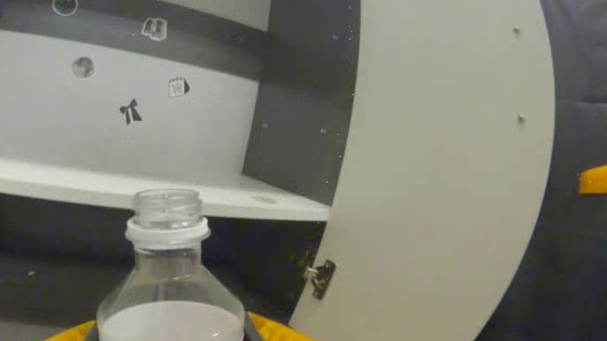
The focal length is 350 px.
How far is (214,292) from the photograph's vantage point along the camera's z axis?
0.128 meters

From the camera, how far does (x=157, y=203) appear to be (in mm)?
114

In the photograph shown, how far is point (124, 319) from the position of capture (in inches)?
4.17

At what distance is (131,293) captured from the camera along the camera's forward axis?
0.366 feet

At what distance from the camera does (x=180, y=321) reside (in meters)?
0.114

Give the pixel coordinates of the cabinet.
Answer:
[138,113]

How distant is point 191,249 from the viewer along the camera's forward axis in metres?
0.120
